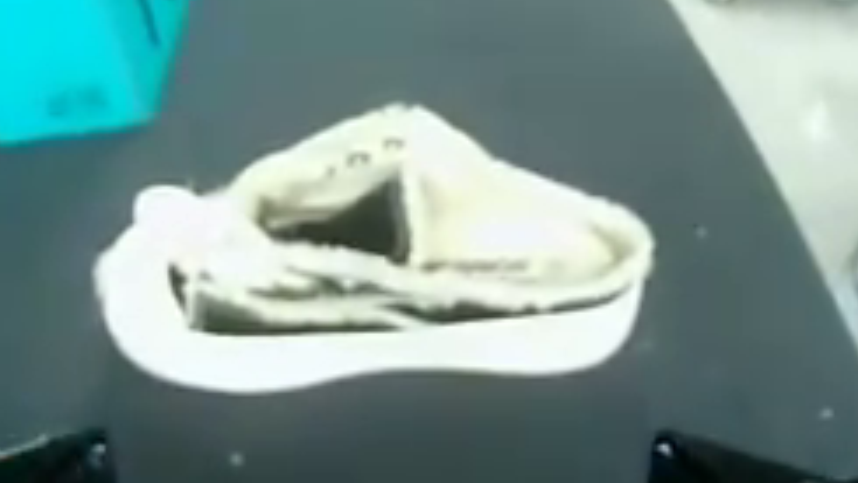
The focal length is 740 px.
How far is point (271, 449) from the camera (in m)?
0.327
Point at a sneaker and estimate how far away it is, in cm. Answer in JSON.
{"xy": [492, 292], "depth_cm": 29.1}
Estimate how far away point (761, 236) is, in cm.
38.0
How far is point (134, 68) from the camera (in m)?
0.468
